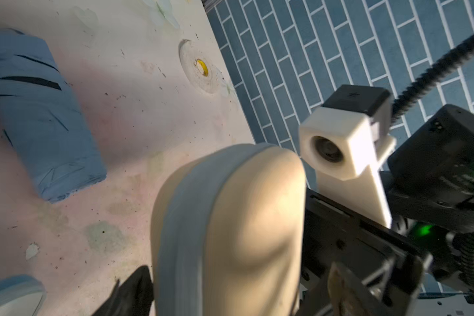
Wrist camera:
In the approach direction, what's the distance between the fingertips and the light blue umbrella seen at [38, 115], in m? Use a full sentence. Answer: Along the tool axis, the light blue umbrella seen at [38, 115] sits beyond the tool tip by 0.132 meters.
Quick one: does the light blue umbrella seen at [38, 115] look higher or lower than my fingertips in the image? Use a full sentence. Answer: The light blue umbrella seen at [38, 115] is higher in the image.
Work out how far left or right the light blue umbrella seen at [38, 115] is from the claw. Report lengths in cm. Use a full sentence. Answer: The horizontal offset in the image from the tool tip to the light blue umbrella seen at [38, 115] is 18.8 centimeters to the left.
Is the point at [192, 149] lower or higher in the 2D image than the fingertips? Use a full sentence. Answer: In the 2D image, the point at [192, 149] appears higher than the fingertips.
